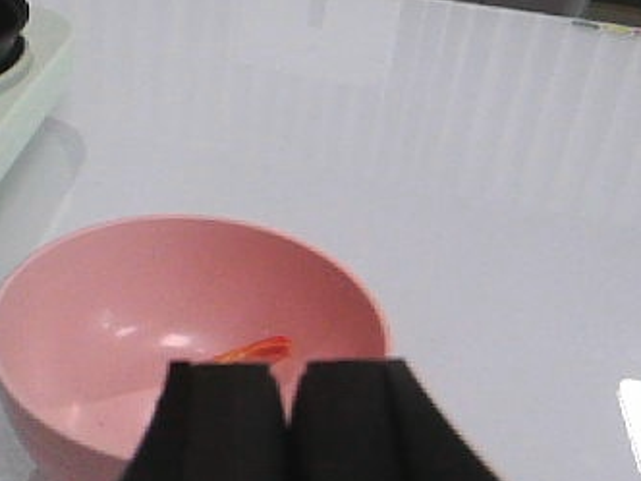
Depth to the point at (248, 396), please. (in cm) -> 10.4 centimetres
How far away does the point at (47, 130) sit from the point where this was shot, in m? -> 0.541 metres
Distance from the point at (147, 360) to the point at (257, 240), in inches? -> 2.4 inches
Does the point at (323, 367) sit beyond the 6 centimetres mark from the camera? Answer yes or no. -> yes
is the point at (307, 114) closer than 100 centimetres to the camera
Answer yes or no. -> yes
